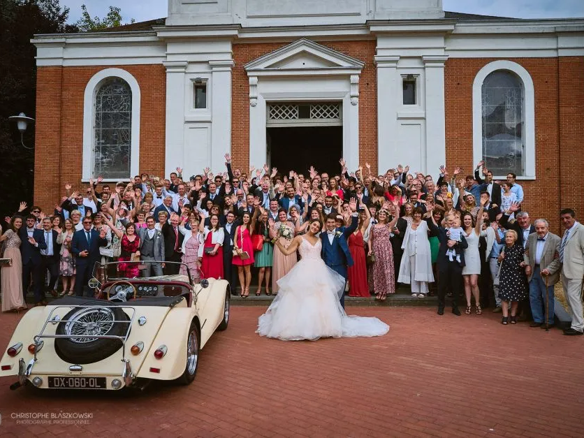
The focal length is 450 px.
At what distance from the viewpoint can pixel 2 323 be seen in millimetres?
8767

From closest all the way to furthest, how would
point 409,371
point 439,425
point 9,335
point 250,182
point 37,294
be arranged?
point 439,425
point 409,371
point 9,335
point 37,294
point 250,182

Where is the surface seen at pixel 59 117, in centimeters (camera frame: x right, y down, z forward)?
(-864, -377, 1689)

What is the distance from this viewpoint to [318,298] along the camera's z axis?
24.6ft

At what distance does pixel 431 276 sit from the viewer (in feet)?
32.9

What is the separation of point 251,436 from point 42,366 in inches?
92.2

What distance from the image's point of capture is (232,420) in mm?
4376

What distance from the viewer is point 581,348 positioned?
691cm

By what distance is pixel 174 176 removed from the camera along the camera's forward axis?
13.5 metres

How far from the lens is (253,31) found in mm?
16284

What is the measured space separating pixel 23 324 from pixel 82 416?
146 centimetres

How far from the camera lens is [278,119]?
661 inches

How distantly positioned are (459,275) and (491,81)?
9.85 metres

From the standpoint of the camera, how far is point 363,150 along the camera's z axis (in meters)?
16.1

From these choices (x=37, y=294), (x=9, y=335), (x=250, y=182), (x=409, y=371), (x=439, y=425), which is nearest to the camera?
(x=439, y=425)

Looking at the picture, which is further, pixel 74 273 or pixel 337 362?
pixel 74 273

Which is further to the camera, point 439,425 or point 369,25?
point 369,25

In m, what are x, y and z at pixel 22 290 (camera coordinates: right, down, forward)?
(-6.01, 1.59, 10.13)

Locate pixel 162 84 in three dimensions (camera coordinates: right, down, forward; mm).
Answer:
(-4772, -4940, 16711)

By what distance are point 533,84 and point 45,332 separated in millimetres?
16625

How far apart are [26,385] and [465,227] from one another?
8206mm

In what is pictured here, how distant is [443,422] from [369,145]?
499 inches

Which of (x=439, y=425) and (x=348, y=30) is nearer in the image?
(x=439, y=425)
